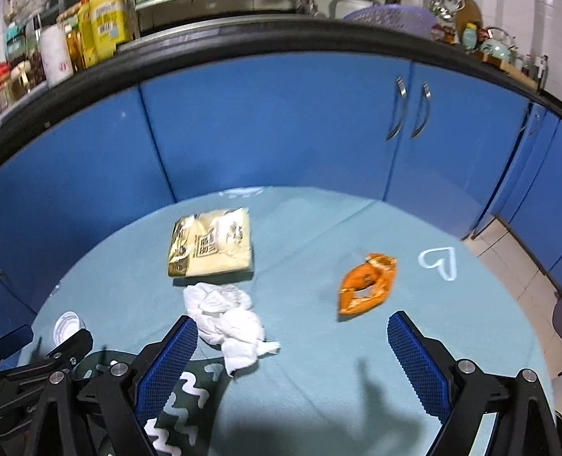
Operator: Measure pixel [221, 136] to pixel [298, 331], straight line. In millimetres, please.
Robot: 226 mm
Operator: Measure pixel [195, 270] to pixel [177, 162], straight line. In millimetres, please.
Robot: 147 mm
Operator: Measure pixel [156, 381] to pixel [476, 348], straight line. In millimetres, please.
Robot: 222 mm
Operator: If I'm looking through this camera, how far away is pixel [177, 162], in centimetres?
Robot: 27.6 cm
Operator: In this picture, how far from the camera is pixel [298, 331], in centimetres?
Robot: 17.5 cm
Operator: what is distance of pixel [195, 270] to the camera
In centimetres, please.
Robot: 19.7 cm
